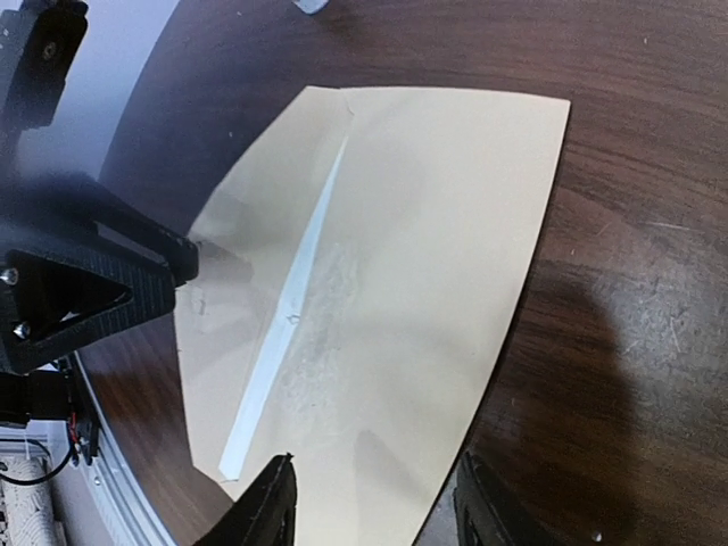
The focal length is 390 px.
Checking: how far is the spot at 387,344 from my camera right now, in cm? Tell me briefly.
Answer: The range from the camera to the spot at 387,344 is 14.0 cm.
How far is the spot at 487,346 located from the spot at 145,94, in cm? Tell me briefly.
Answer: From the spot at 487,346 to the spot at 145,94 it is 49.2 cm.
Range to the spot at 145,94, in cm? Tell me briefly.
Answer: Relative to the camera, the spot at 145,94 sits at a depth of 39.7 cm.
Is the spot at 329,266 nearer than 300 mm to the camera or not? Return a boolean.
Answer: true
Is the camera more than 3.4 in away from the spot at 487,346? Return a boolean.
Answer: true
